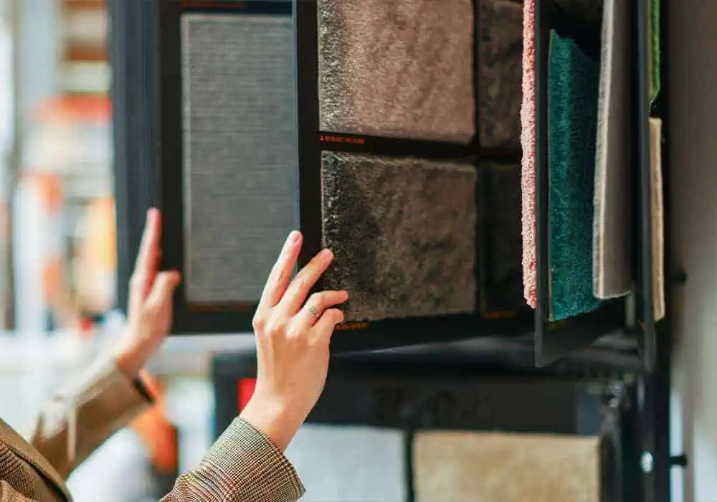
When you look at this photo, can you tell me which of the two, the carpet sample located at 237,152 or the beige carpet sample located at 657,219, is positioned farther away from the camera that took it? I think the carpet sample.
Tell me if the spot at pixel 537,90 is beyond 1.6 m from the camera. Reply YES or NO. NO
